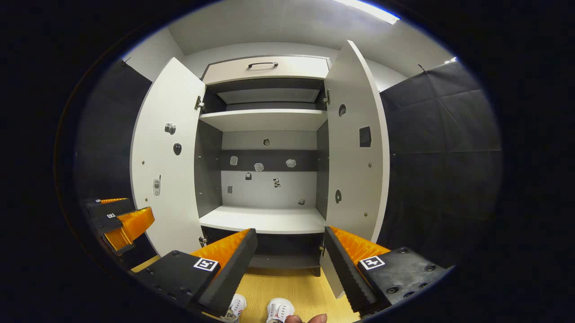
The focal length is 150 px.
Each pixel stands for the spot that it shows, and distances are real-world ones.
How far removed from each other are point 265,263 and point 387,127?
1305mm

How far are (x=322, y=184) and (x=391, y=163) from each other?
2.398ft

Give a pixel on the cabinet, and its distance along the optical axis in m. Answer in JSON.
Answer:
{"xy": [265, 220], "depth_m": 0.532}

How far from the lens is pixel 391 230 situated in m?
0.774

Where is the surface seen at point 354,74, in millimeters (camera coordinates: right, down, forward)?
(144, -224, 229)

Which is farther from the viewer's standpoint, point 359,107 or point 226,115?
point 226,115

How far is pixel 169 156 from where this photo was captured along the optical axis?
299 millimetres

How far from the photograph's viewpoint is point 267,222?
0.511 meters

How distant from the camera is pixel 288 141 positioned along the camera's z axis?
2.367 feet

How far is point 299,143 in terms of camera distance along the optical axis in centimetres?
72.0

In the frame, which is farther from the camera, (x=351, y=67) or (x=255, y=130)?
(x=255, y=130)

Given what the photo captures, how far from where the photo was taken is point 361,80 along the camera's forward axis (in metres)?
0.211

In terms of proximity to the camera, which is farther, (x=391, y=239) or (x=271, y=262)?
(x=391, y=239)

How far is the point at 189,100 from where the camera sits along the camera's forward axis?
352mm

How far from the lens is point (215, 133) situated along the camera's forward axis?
63.3 cm

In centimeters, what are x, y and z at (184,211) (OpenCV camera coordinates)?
(-33.4, 17.2, 35.4)

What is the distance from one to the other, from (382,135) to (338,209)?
0.829 feet

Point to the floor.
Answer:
[296,287]

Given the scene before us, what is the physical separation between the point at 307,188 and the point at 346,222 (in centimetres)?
42.1
